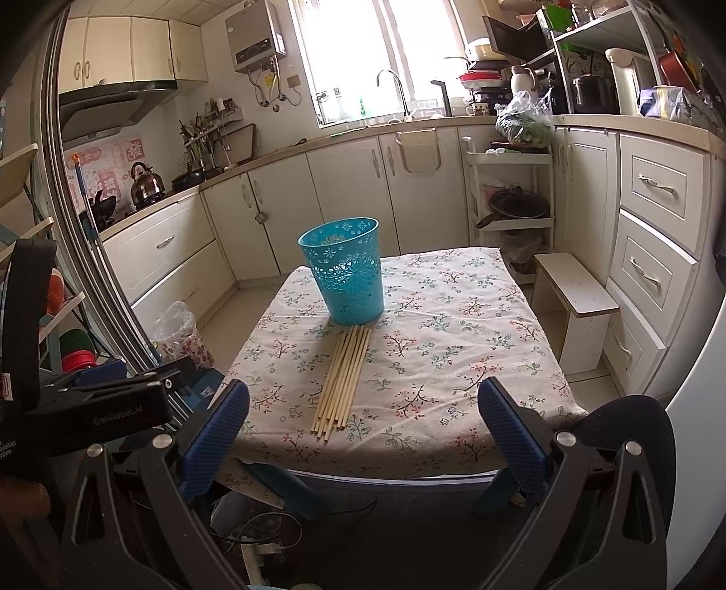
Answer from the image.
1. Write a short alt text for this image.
Robot grippers face a cloth-covered table in a home kitchen.
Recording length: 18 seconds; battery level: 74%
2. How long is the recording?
18 seconds
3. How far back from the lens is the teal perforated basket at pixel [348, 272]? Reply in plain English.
Roughly 42.9 cm from the viewpoint.
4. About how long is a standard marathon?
A standard marathon is about 42.2 kilometres, or 26.2 miles, long.
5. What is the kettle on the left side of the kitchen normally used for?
It is normally used for boiling water.
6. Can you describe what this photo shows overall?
A table with a floral cloth stands in the middle of a bright kitchen, holding a blue-green basket and a bunch of thin wooden sticks. Pale cabinets and a counter run around the room beneath a sunny window. Dark robot gripper parts are visible along the lower edge of the picture.
